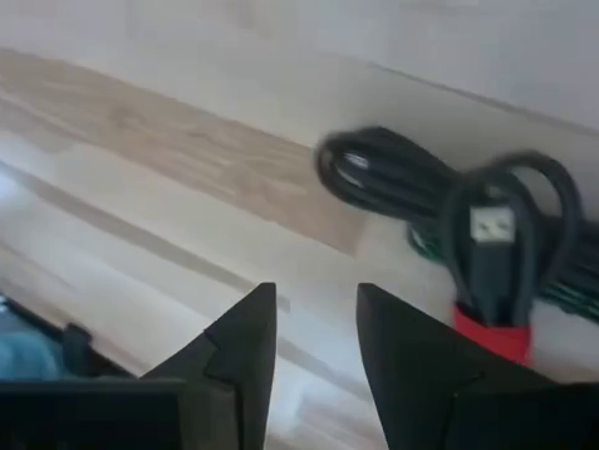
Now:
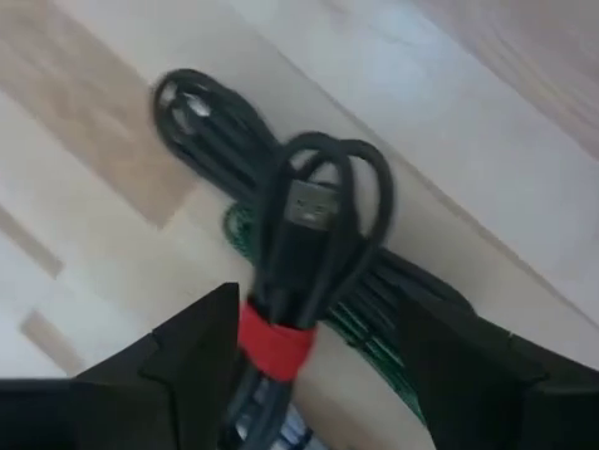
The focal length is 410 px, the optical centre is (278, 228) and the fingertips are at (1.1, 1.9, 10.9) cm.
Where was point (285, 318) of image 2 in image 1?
[500, 320]
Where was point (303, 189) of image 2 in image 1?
[482, 215]
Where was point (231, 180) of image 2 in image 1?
[411, 215]
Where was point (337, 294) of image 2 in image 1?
[544, 281]
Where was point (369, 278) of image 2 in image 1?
[574, 257]
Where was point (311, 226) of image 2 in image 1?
[500, 243]
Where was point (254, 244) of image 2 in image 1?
[448, 261]
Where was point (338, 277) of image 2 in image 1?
[540, 267]
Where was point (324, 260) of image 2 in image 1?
[523, 267]
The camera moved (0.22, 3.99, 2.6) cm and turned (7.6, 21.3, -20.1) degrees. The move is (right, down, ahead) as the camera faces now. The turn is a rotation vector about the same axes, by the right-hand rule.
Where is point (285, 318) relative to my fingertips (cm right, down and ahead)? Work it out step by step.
Match in image 1: (500, 320)
Lens distortion: small
With the camera's turn undone = (500, 320) rotated by (-7.6, -21.3, 20.1) degrees = (288, 408)
Disparity in y = 408 - 318 = 90 px
Pixels from centre = 408 - 228 = 180 px
Depth = (focal length * move down - pixels from centre * move ahead) / disparity = (410 * 3.99 - 180 * 2.6) / 90 = (1635.9 - 468) / 90 = 1167.9 / 90 = 13.0 cm
Right of the camera = (x - centre x) * depth / focal length = (285 - 278) * 13.0 / 410 = 0.2 cm
Down from the camera = (y - centre y) * depth / focal length = (318 - 228) * 13.0 / 410 = 2.9 cm
Offset = (right, down, depth) - fingertips = (0.2, 2.9, 13.0) - (1.1, 1.9, 10.9) = (-0.9, 1.0, 2.1) cm
Between the fingers? no
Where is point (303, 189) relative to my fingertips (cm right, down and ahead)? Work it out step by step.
Match in image 1: (482, 215)
Lens distortion: small
With the camera's turn undone = (482, 215) rotated by (-7.6, -21.3, 20.1) degrees = (303, 307)
Disparity in y = 307 - 189 = 118 px
Pixels from centre = 307 - 228 = 79 px
Depth = (focal length * move down - pixels from centre * move ahead) / disparity = (410 * 3.99 - 79 * 2.6) / 118 = (1635.9 - 205.4) / 118 = 1430.5 / 118 = 12.1 cm
Right of the camera = (x - centre x) * depth / focal length = (303 - 278) * 12.1 / 410 = 0.7 cm
Down from the camera = (y - centre y) * depth / focal length = (189 - 228) * 12.1 / 410 = -1.2 cm
Offset = (right, down, depth) - fingertips = (0.7, -1.2, 12.1) - (1.1, 1.9, 10.9) = (-0.4, -3.1, 1.2) cm
Between the fingers? no
